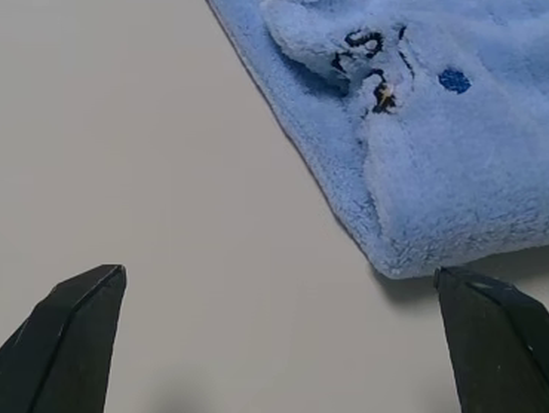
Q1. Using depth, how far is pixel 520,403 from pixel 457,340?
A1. 2.6 cm.

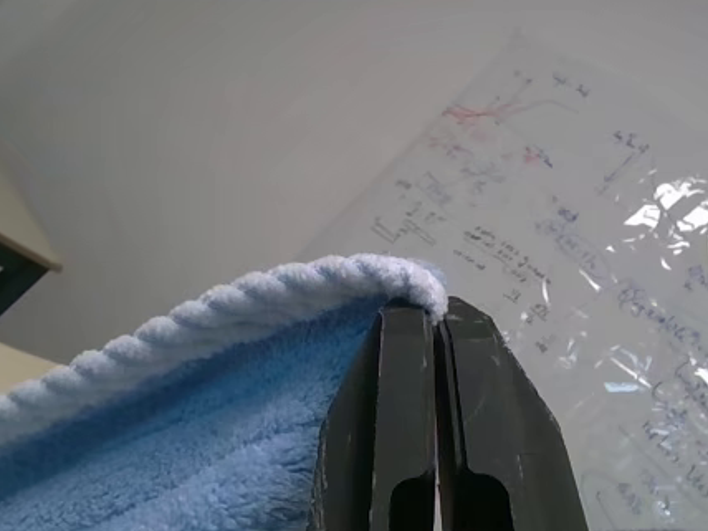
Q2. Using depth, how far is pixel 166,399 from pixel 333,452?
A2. 5.6 cm.

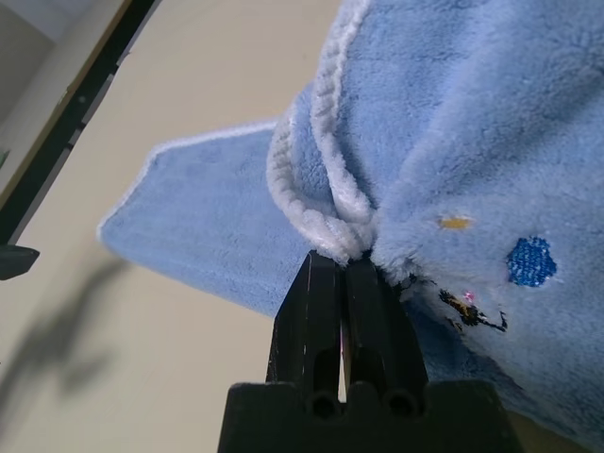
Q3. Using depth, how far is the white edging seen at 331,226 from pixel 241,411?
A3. 6.5 cm.

